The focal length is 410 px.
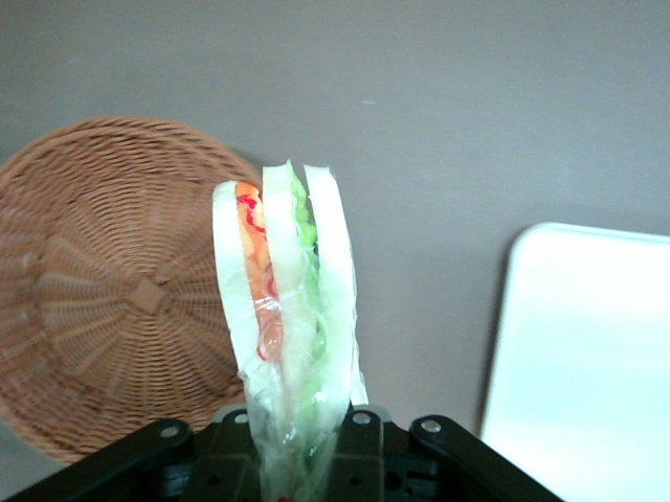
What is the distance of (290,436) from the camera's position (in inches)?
4.32

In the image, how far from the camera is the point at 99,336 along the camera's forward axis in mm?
363

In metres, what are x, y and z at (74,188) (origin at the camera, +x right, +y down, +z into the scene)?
(-0.229, -0.059, 0.351)

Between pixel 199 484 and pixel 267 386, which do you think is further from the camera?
pixel 267 386

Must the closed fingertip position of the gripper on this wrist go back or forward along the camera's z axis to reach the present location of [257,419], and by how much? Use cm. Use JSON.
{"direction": "back", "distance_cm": 4.8}

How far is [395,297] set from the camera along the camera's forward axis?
1.189 ft

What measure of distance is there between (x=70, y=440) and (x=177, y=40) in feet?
1.172

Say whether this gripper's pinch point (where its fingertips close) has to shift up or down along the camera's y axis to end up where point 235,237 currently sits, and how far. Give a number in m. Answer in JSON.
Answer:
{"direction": "up", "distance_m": 0.059}

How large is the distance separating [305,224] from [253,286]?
0.030 m

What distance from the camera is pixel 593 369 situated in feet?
1.163

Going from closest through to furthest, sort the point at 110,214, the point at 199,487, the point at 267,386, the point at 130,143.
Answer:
the point at 199,487, the point at 267,386, the point at 130,143, the point at 110,214

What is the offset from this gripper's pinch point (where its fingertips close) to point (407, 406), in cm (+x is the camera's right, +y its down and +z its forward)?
(7.6, 8.4, 20.5)

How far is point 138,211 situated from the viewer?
0.354 meters

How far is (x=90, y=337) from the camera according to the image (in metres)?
0.364

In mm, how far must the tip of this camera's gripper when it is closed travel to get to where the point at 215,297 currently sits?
215

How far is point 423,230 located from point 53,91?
35.4 centimetres

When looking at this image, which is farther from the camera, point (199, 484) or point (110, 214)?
point (110, 214)

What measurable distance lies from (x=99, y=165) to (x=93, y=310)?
0.128 meters

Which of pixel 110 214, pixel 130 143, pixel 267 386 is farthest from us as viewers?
pixel 110 214

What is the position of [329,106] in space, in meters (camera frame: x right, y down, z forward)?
(-0.008, -0.131, 0.353)

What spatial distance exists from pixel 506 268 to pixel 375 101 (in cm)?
18.5

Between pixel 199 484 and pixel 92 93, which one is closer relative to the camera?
pixel 199 484

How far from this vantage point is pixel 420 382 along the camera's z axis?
367mm

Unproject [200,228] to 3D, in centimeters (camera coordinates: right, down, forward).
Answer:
(-11.9, -2.4, 35.2)

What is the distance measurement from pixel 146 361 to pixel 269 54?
0.293 metres

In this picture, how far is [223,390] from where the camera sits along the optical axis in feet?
1.178

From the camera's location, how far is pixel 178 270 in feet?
1.163
